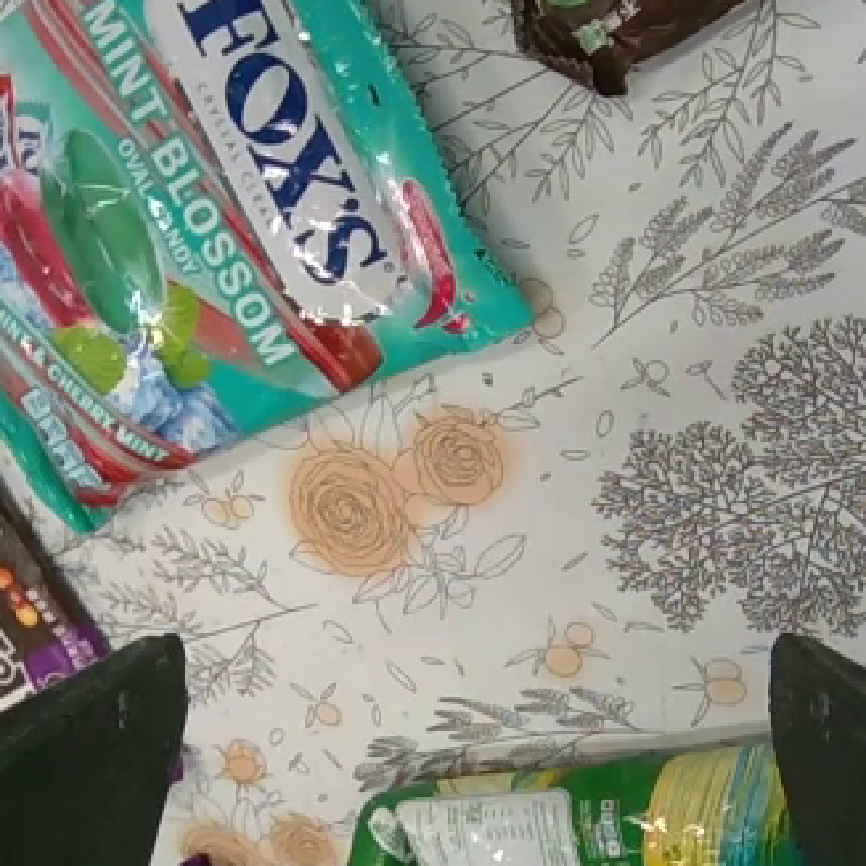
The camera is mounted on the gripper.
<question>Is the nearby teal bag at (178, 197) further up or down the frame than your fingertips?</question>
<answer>Up</answer>
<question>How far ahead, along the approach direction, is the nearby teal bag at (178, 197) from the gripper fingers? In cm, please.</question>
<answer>15.1 cm</answer>
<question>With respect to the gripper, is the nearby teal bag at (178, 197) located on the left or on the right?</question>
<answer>Left</answer>
